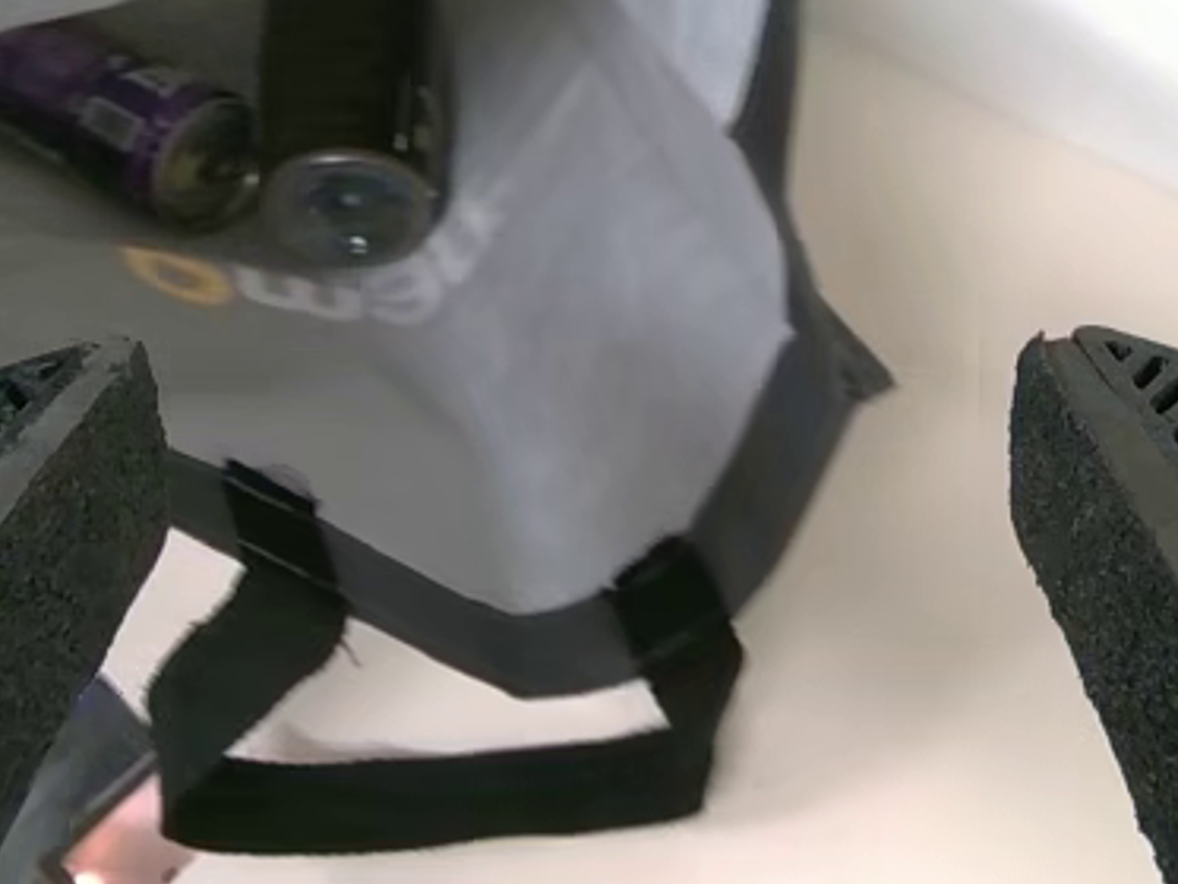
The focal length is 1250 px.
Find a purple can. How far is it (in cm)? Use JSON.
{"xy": [146, 131], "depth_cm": 43.6}
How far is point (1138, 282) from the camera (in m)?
0.449
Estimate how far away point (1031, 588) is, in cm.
38.0
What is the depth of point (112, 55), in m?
0.461
